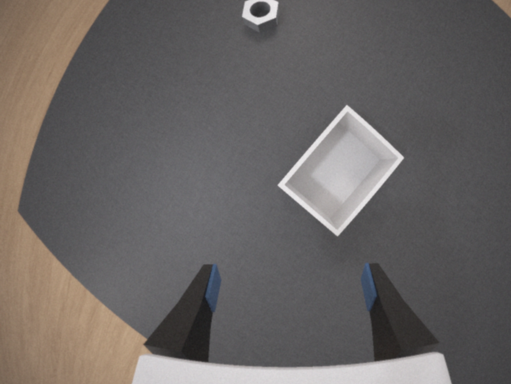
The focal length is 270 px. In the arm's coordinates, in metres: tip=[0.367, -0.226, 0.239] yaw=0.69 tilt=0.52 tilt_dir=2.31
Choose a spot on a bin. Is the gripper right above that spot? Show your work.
Bin: at (341, 170)
Where the gripper would land: (294, 220)
Offset right in the image: about 0.052 m
Offset up in the image: about 0.055 m
Image right, in the arm's axes = (cos(yaw), sin(yaw)) = (cos(0.69), sin(0.69)) = (0.771, 0.637)
Image up, in the arm's axes = (-sin(yaw), cos(yaw)) = (-0.637, 0.771)
Move = offset right * image right + offset up * image up = 0.052 * (0.771, 0.637) + 0.055 * (-0.637, 0.771) = (0.005, 0.076) m
Goal = tip + move = (0.367, -0.226) + (0.005, 0.076) = (0.372, -0.150) m
Length of the move = sqrt(0.005^2 + 0.076^2) = 0.076 m
Lined up (within 0.02 m)? 0.076 >= 0.02, so no
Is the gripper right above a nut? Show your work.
Nut: at (257, 6)
Where the gripper would land: (294, 220)
Offset right in the image: about -0.040 m
Offset up in the image: about 0.255 m
Image right, in the arm's axes = (cos(yaw), sin(yaw)) = (cos(0.69), sin(0.69)) = (0.771, 0.637)
Image up, in the arm's axes = (-sin(yaw), cos(yaw)) = (-0.637, 0.771)
Move = offset right * image right + offset up * image up = -0.040 * (0.771, 0.637) + 0.255 * (-0.637, 0.771) = (-0.193, 0.171) m
Goal = tip + move = (0.367, -0.226) + (-0.193, 0.171) = (0.174, -0.055) m
Length of the move = sqrt((-0.193)^2 + 0.171^2) = 0.258 m
Lined up (within 0.02 m)? 0.258 >= 0.02, so no
